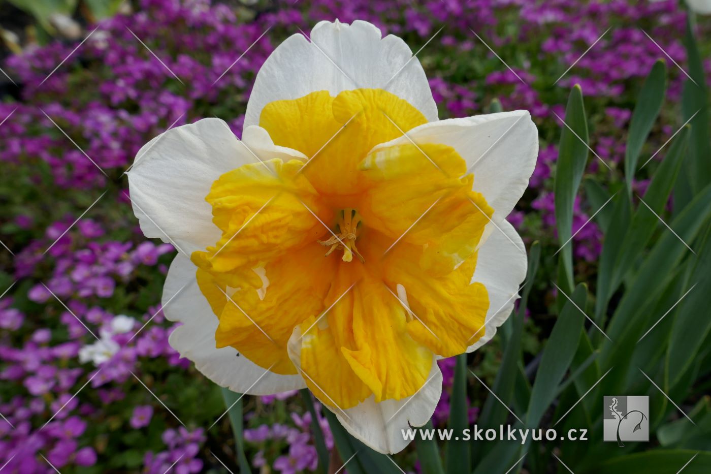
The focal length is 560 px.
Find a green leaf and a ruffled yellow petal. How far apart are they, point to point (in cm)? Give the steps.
Green leaf: pixel (570, 177), depth ≈ 18.5 cm
Ruffled yellow petal: pixel (337, 133), depth ≈ 13.2 cm
Difference across the image ≈ 7.5 cm
Depth difference = 18.5 - 13.2 = 5.3 cm
Total distance = √(difference across the image² + depth difference²) = √(7.5² + 5.3²) = 9.2 cm
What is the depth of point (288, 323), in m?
0.137
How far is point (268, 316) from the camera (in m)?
0.133
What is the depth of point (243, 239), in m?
0.125
